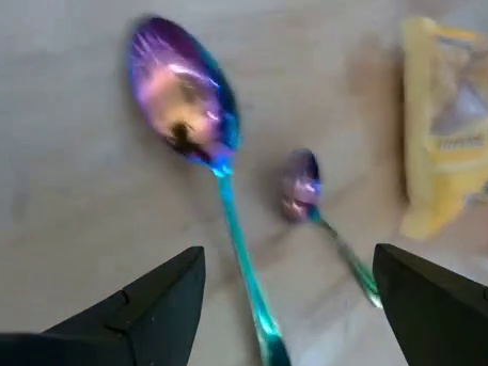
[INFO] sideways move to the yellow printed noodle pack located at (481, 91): Right: 11.7 centimeters.
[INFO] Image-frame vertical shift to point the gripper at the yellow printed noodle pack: Up.
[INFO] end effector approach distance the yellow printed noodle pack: 10.6 centimeters.
